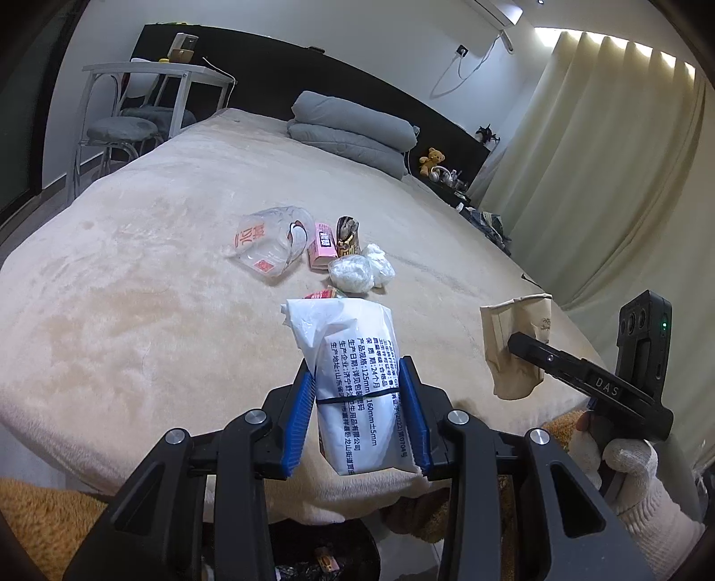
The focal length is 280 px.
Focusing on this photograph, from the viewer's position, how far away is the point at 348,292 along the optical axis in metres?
0.317

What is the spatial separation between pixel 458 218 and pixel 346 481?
1.405 metres

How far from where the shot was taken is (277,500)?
0.144 meters

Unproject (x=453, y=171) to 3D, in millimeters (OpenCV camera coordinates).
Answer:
(820, -1084, 2095)

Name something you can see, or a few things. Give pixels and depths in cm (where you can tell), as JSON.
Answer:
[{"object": "dark bin", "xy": [322, 559]}, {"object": "bed", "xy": [134, 313], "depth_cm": 16.6}, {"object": "soft white printed packet", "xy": [358, 385], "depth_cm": 9.9}]

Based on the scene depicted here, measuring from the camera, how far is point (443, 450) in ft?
0.216

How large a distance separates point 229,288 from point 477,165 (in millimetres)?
2564

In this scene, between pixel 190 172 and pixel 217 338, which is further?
pixel 190 172

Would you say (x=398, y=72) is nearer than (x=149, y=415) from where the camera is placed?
No

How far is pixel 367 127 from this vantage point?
1.223 meters

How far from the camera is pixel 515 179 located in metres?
1.747

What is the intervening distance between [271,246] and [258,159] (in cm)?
48.8

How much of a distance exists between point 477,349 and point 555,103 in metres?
2.198

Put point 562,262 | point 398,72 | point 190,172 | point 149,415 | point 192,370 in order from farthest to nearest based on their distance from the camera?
point 398,72
point 562,262
point 190,172
point 192,370
point 149,415

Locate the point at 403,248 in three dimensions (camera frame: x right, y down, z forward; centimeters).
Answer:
(8.5, -9.4, 51.3)

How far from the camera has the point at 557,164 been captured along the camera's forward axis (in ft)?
4.487

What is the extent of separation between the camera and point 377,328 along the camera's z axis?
0.357ft

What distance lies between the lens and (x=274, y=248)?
267 mm
